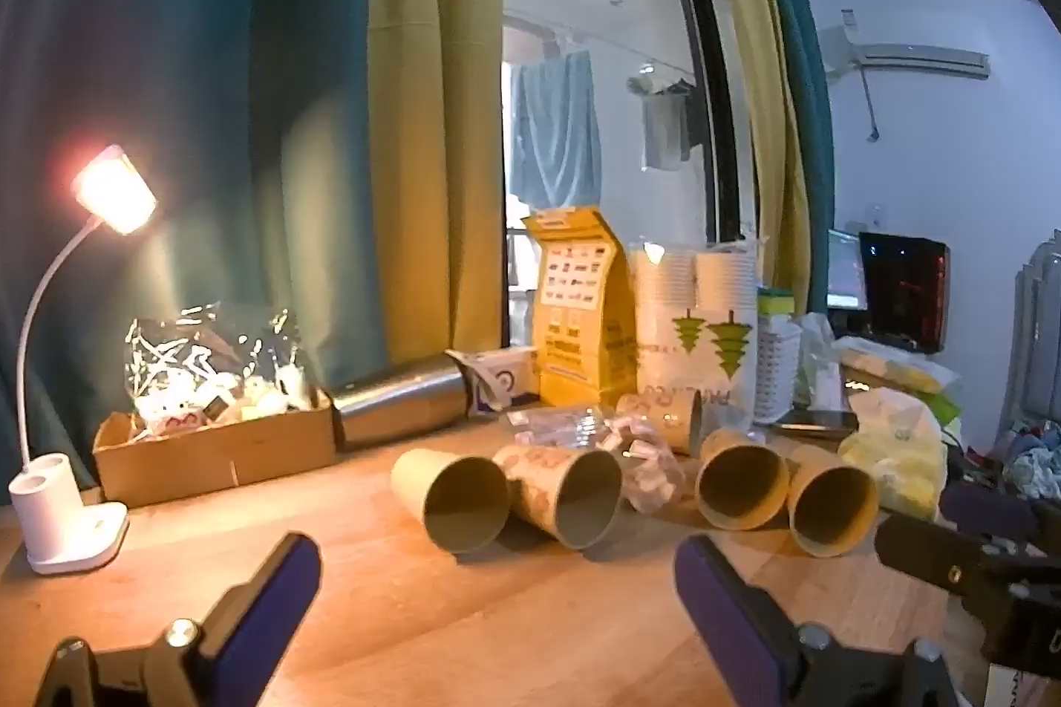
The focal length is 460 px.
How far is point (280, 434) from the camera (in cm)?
41.7
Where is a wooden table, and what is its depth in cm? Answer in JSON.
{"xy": [482, 678], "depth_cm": 20.2}
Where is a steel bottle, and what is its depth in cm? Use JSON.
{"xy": [401, 399], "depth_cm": 50.2}
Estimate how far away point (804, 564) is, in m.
0.258
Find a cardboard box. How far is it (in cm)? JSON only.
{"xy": [215, 448], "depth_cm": 37.9}
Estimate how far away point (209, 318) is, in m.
0.425
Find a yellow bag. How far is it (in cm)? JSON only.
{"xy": [583, 307], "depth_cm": 52.9}
